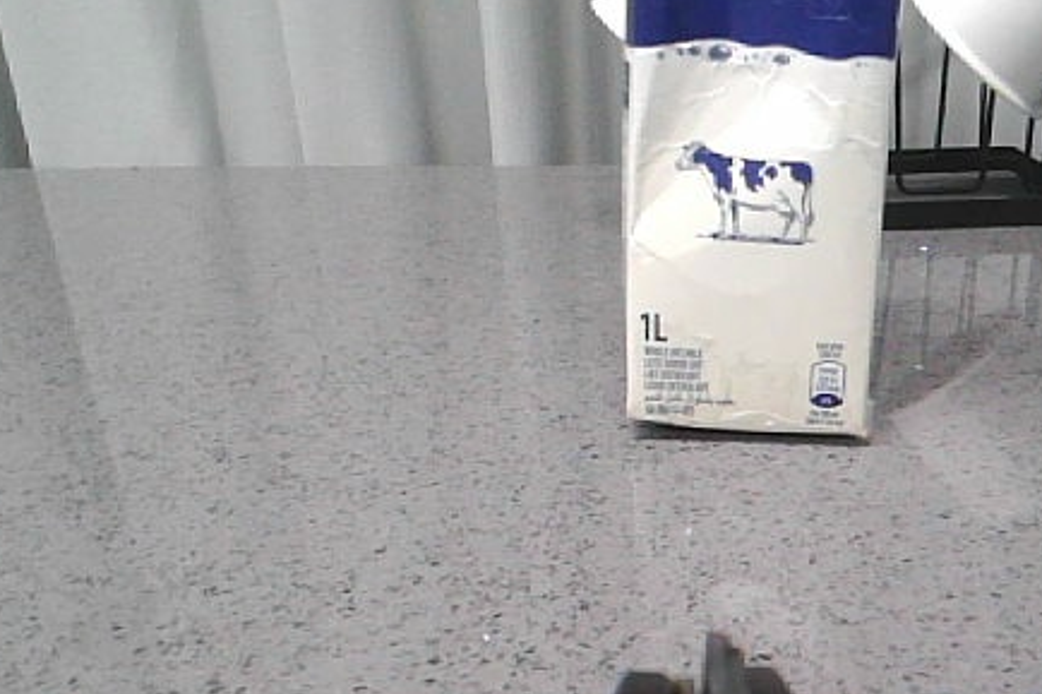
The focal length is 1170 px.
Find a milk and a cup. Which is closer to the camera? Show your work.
Milk: at (759, 54), depth ≈ 31.3 cm
Cup: at (1026, 18), depth ≈ 51.7 cm
Depths: 31.3 < 51.7
Answer: milk
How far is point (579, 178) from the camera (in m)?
0.714
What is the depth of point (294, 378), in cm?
42.0
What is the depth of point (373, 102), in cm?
73.2
